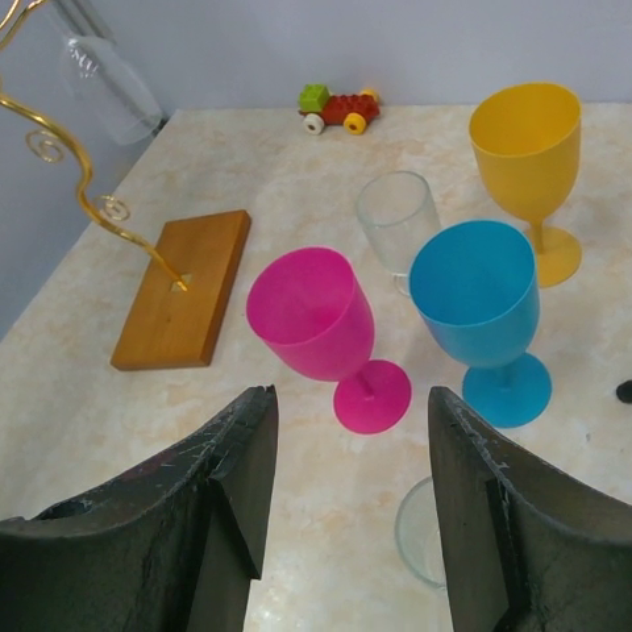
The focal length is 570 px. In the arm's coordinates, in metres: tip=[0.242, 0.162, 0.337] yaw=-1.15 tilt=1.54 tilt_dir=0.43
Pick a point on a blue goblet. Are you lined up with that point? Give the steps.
Blue goblet: pixel (473, 270)
Where the gripper would land if lowered vertically: (502, 626)
Gap right in the image ≈ 0.028 m, after correcting for the viewing angle (in raw pixels, the point is left of the landing spot)
Gap up in the image ≈ 0.204 m
Image right, in the arm's axes = (cos(yaw), sin(yaw)) = (cos(-1.15), sin(-1.15)) = (0.408, -0.913)
Image up, in the arm's axes = (-sin(yaw), cos(yaw)) = (0.913, 0.408)
Move = gap right · image right + gap up · image up = 0.028 · (0.408, -0.913) + 0.204 · (0.913, 0.408) = (0.198, 0.058) m
New position = tip + move = (0.242, 0.162) + (0.198, 0.058) = (0.440, 0.220) m
Length of the move = √(0.198² + 0.058²) = 0.206 m
Lined up (within 0.02 m)? 0.206 ≥ 0.02, so no
